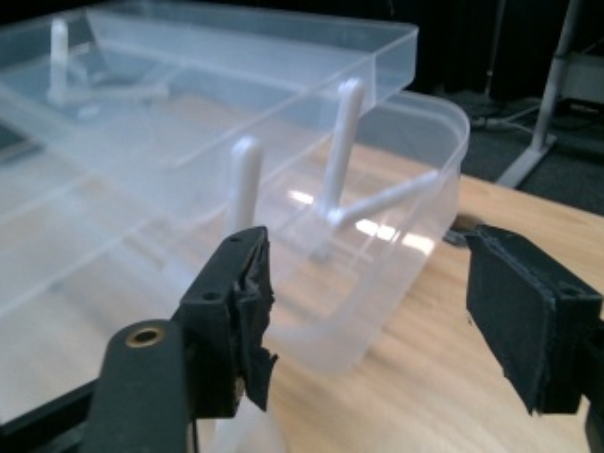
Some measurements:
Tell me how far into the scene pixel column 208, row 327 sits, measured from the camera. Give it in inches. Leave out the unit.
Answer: 2.9
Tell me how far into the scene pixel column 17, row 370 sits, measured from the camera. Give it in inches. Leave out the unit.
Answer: 12.9
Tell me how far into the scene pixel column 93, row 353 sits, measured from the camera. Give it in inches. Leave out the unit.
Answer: 12.9
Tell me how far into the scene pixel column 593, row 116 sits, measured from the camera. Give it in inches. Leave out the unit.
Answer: 68.4
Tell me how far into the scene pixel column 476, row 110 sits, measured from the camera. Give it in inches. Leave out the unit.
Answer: 75.1
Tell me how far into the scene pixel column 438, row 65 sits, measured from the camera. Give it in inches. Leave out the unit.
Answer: 80.8
